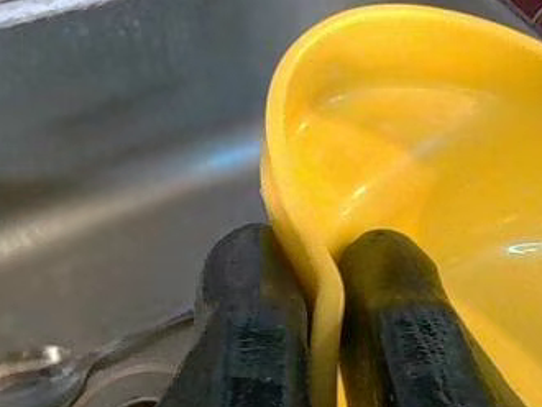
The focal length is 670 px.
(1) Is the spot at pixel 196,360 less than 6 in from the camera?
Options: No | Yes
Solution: Yes
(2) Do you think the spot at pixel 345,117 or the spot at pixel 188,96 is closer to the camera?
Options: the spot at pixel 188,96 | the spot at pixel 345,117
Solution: the spot at pixel 345,117
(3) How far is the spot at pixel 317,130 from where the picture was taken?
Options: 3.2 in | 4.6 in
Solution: 4.6 in
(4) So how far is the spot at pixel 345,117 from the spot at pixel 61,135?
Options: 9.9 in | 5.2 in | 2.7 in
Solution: 9.9 in
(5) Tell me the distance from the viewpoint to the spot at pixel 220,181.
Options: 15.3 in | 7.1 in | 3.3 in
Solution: 15.3 in
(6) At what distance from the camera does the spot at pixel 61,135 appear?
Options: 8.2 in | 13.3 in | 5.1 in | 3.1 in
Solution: 13.3 in
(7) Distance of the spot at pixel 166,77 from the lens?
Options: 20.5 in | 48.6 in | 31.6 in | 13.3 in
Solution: 13.3 in
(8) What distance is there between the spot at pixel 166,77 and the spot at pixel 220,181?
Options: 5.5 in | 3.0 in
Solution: 3.0 in
